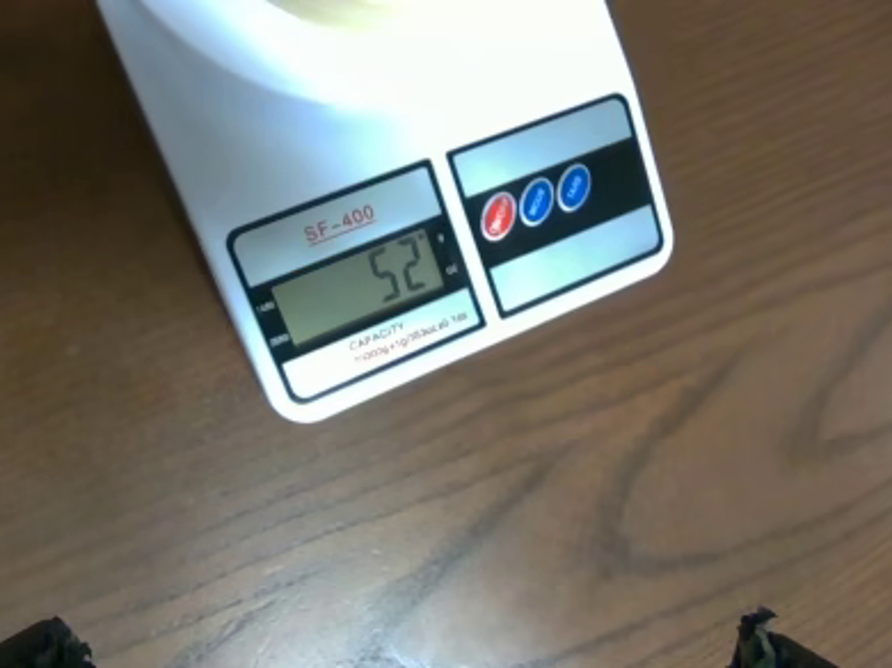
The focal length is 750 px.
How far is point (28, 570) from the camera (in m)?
0.22
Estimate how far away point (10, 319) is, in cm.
21.8
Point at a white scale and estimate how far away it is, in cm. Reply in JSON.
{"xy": [412, 158], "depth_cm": 22.7}
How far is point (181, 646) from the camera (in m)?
0.23
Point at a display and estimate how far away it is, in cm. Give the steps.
Location: (387, 275)
Endpoints: (281, 316), (435, 257)
Size in the image = √((435 − 281)² + (316 − 257)²) = 165 px
Actual size ≈ 5.1 cm
Depth = focal length × actual size / size in the image = 750 × 5.1 / 165 = 23.2 cm
